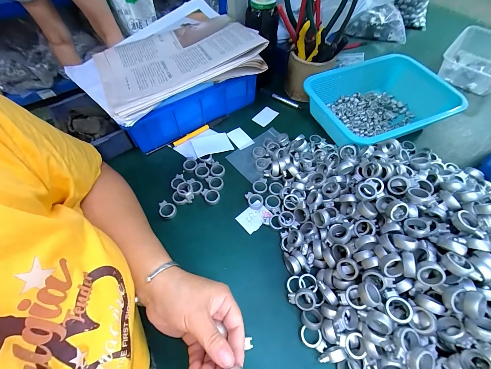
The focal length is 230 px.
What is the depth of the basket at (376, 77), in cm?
47.3
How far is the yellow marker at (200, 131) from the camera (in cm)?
47.9
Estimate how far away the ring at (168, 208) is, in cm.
38.5
